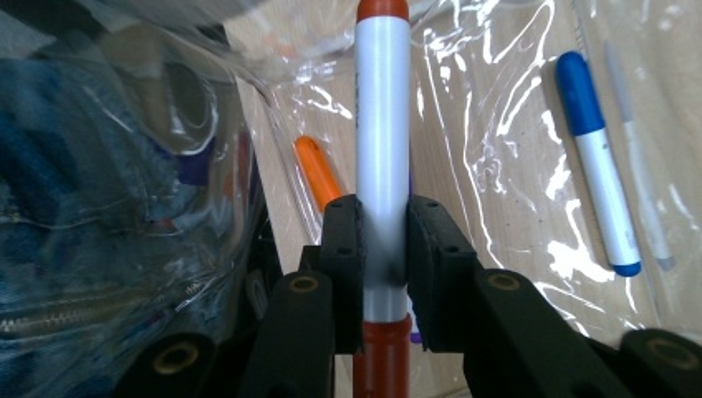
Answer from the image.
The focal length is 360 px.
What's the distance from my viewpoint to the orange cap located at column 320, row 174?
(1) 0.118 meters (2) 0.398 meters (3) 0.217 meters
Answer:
(3) 0.217 meters
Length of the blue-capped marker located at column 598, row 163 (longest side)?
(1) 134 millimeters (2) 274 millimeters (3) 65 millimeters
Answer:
(1) 134 millimeters
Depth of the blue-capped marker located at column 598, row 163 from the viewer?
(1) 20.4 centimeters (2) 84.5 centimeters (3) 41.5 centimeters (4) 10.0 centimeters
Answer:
(1) 20.4 centimeters
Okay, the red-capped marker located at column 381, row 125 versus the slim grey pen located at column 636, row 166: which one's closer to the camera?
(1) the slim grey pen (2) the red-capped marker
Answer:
(2) the red-capped marker
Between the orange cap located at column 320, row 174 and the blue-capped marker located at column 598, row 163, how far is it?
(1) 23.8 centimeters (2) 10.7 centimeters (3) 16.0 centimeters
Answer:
(3) 16.0 centimeters
